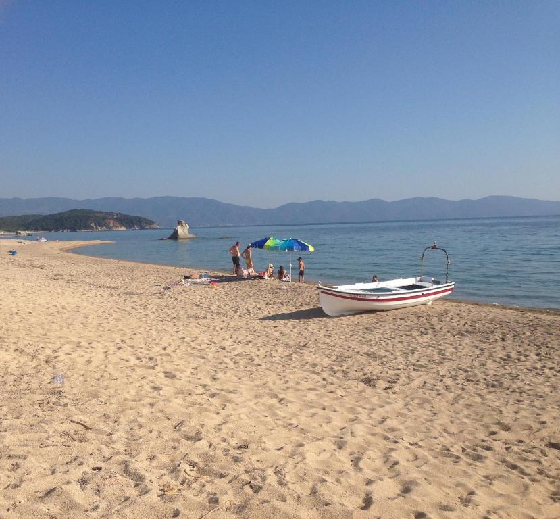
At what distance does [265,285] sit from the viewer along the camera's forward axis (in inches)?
687

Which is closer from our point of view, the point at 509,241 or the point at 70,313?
the point at 70,313

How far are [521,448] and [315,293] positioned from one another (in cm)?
1116

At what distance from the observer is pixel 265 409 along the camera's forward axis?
16.7 ft

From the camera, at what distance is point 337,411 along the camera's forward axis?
17.2ft

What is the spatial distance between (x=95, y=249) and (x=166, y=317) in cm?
5086

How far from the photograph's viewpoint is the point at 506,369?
7.25 meters

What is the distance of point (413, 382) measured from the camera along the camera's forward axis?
6539mm

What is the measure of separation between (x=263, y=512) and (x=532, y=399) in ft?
15.8

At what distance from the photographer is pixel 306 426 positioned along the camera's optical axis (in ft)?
15.4

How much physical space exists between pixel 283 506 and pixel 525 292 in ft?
60.1

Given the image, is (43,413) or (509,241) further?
(509,241)

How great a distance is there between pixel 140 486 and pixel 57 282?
14.1 m

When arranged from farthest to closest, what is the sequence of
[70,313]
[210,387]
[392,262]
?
[392,262]
[70,313]
[210,387]

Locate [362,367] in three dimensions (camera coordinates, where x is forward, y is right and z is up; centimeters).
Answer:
(724, 149, -195)

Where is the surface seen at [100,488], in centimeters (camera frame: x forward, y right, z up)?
(314, -140, -178)

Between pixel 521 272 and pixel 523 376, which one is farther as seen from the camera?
pixel 521 272

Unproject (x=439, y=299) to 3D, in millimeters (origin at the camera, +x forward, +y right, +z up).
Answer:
(15766, 6254, -1550)

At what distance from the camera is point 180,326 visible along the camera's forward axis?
965 cm

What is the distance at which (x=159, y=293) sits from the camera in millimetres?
14859

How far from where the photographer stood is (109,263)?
97.9ft

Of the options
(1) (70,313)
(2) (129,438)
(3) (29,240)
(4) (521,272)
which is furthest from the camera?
(3) (29,240)

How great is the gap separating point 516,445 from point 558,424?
3.23 feet
